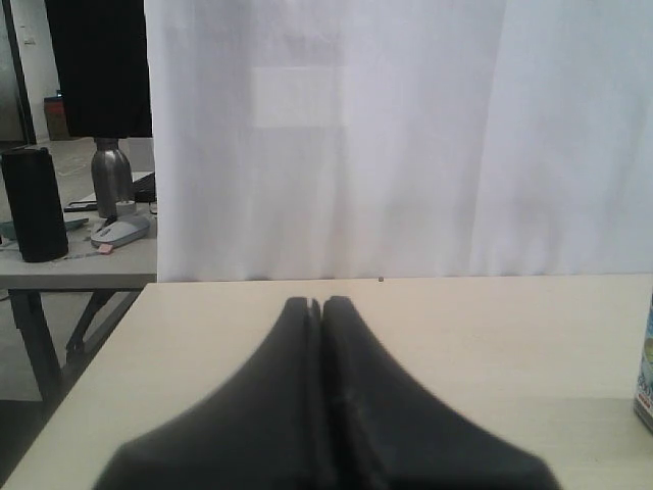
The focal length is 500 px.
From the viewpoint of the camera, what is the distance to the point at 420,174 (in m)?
0.691

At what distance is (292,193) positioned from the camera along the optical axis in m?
0.693

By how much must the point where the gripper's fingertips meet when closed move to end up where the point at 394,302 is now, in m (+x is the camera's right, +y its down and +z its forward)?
(0.091, 0.076, 0.551)

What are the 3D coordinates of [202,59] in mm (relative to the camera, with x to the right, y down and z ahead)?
(-152, -202, 629)

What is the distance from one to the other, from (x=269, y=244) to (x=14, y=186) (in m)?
0.479

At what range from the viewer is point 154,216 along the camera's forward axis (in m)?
1.134

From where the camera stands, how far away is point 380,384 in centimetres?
7.6

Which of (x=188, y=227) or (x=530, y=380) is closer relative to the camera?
(x=530, y=380)

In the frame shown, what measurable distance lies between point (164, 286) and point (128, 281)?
161mm

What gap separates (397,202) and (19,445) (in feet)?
1.666

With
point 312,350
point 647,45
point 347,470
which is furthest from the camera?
point 647,45

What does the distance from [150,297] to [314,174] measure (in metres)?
0.282

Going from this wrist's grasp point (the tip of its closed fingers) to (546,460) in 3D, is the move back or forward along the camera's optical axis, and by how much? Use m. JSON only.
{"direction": "forward", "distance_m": 0.287}

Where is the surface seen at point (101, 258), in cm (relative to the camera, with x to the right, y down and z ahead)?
(-40.2, 6.6, 91.2)

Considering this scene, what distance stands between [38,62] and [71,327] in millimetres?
3801

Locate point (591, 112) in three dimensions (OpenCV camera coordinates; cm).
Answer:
(35.5, -14.6, 67.6)

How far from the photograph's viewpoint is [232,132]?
2.171 ft

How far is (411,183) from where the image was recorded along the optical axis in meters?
0.695

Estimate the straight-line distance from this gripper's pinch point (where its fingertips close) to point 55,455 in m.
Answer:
0.404

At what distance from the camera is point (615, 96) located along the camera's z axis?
2.200ft

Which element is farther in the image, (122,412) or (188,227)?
(188,227)

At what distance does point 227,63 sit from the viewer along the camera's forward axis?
2.073ft

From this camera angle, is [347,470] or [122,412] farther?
[122,412]

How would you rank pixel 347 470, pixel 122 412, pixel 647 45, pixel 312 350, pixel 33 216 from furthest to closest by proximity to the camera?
pixel 33 216 > pixel 647 45 > pixel 122 412 > pixel 312 350 > pixel 347 470

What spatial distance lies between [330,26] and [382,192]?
226 millimetres

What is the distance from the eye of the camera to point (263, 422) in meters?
0.064

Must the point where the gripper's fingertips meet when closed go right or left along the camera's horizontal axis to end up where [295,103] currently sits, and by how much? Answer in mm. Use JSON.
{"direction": "left", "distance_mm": 40}
